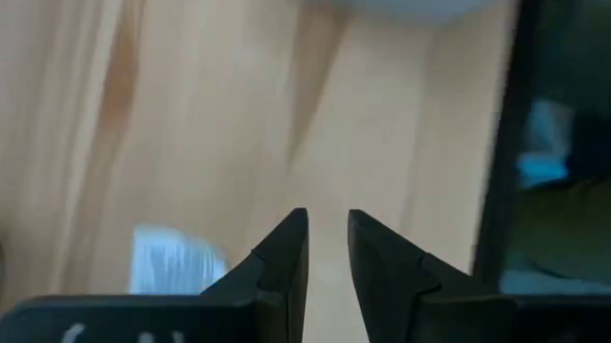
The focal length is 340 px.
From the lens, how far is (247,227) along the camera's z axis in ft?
0.62

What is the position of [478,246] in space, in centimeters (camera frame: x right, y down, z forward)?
(10.8, 4.7, 21.1)

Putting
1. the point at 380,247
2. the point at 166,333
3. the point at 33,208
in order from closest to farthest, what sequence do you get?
the point at 166,333
the point at 380,247
the point at 33,208

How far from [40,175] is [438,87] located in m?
0.23

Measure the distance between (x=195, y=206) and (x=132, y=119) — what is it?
0.189ft

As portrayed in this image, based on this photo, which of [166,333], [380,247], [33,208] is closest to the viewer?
[166,333]

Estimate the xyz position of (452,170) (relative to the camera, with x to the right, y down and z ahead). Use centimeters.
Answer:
(9.1, -0.1, 20.7)

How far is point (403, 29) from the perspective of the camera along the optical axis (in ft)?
0.66

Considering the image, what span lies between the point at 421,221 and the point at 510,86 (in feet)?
0.34

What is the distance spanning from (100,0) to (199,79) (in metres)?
0.07

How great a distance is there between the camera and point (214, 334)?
0.117 feet

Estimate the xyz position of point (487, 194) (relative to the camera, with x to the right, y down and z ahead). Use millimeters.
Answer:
(114, 14, 211)

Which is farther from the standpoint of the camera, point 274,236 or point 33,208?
point 33,208

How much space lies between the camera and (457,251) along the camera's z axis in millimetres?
209

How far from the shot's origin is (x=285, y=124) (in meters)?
0.19

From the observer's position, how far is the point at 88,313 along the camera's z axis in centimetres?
3.4

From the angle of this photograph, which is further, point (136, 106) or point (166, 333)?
point (136, 106)

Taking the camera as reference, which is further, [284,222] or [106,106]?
[106,106]

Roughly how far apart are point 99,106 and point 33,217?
0.07m

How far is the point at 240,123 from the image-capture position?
0.19 meters

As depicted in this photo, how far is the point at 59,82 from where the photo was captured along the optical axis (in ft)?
0.56

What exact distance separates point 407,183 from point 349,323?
90mm

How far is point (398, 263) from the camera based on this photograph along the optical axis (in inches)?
2.76
